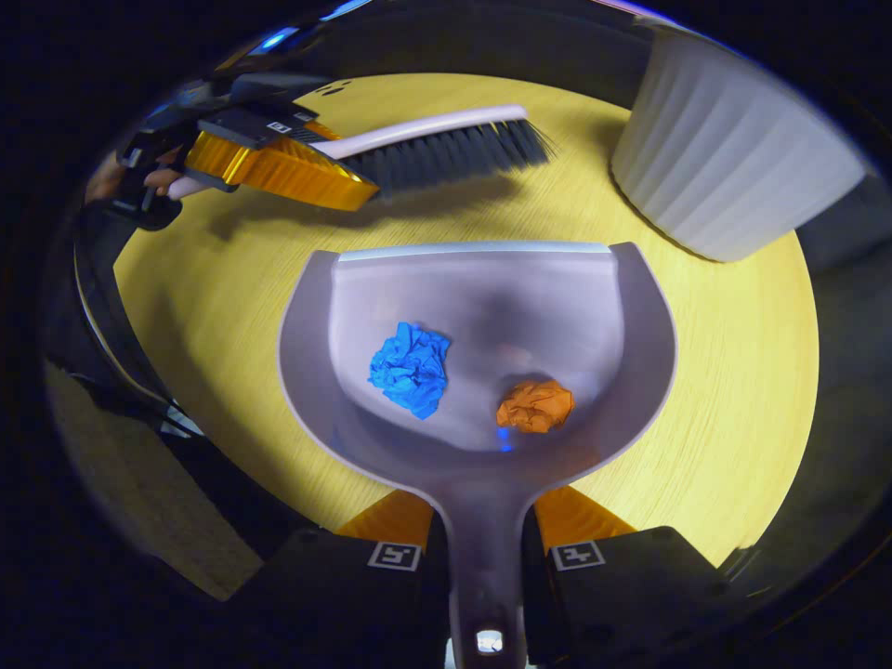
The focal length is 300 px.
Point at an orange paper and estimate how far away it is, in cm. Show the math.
Pixel: (535, 405)
Edges: (499, 406), (573, 406)
Span in pixels = 573 - 499 = 74 px
Actual span ≈ 4.1 cm
Distance from the camera = focal length × actual span / span in pixels = 300 × 4.1 / 74 = 16.6 cm
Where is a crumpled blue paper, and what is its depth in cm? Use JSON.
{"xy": [410, 367], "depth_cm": 16.5}
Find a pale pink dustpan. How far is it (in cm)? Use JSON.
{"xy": [481, 307], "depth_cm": 17.5}
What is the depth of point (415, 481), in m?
0.116
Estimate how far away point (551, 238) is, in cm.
21.7
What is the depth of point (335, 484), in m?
0.170
